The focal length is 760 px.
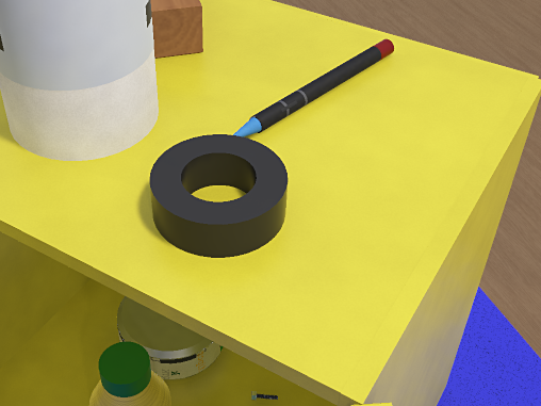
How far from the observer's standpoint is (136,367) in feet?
1.437

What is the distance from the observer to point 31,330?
60.7 cm

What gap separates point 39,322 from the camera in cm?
61.4

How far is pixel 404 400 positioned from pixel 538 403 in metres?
0.269

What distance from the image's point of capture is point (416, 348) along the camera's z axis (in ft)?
1.132

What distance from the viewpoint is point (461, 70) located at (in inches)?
16.62

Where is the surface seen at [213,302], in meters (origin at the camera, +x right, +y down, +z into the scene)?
(-0.022, 0.038, 0.295)

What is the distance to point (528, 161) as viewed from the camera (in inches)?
74.77

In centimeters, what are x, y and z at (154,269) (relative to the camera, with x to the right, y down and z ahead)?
(-4.7, 2.7, 30.6)

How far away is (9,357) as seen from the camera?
59.3 cm

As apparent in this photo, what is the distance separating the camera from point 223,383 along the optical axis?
58.9 cm

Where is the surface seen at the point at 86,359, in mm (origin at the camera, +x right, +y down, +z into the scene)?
(-146, 125, 598)

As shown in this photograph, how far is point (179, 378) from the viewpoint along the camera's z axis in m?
0.584
